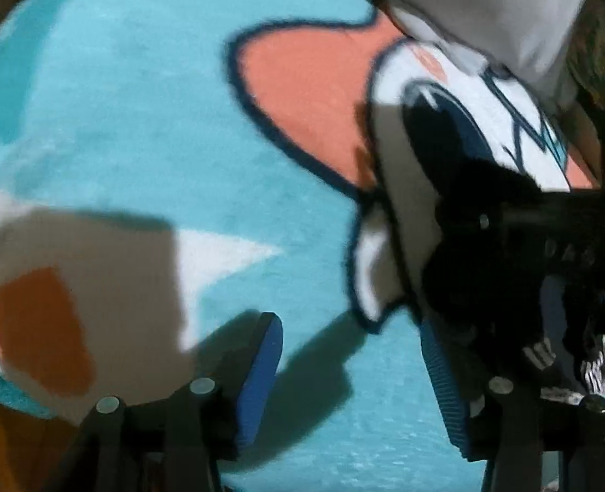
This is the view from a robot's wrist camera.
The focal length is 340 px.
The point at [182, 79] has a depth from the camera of 12.7 cm.
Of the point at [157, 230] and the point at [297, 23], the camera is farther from the point at [297, 23].
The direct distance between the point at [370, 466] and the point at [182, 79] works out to 19.9 cm.
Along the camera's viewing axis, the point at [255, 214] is 13.5 cm out.
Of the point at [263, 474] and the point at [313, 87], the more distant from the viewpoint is the point at [313, 87].
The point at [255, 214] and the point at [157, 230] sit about 4.0 cm from each other.
